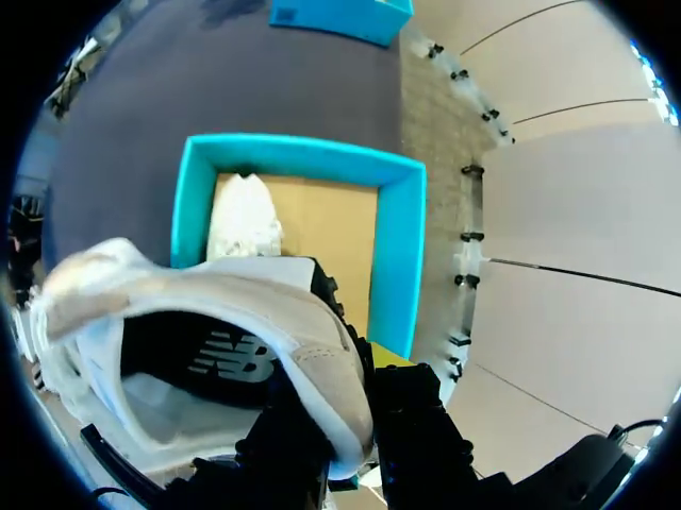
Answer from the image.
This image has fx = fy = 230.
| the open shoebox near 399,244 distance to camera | 0.33 m |
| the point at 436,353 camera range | 1.55 m |
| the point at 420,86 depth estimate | 1.28 m |
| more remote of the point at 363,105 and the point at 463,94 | the point at 463,94 |
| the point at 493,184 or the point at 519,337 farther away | the point at 493,184 |
